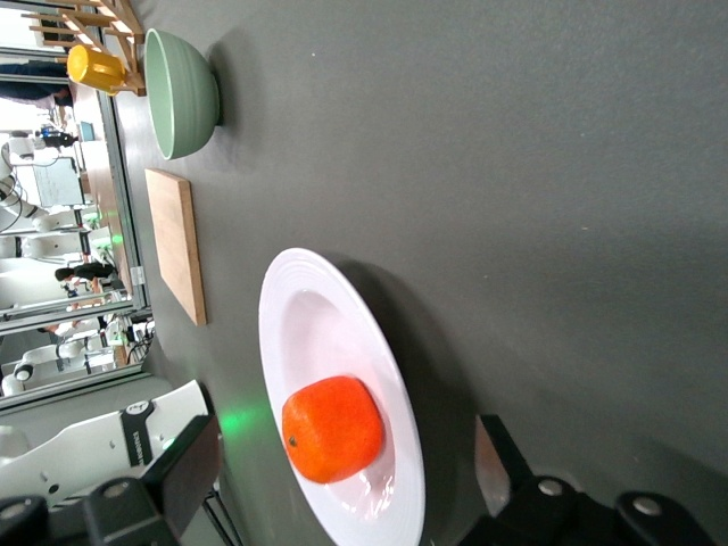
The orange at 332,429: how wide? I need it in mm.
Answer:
66 millimeters
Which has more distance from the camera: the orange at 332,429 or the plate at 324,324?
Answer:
The plate
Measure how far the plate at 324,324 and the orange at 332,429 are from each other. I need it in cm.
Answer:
8.1 centimeters
